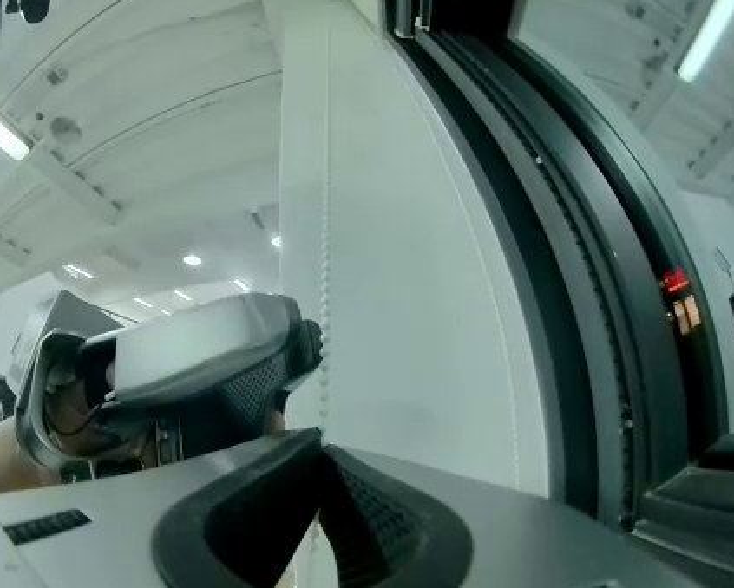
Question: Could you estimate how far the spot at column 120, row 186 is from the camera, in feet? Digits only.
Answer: 4.8

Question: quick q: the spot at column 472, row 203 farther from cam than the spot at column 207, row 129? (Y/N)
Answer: N

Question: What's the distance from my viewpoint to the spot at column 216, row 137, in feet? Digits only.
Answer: 4.7

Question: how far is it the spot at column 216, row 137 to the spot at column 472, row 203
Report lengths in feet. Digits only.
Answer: 6.0

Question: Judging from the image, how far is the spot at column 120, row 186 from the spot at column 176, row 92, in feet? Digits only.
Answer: 3.3

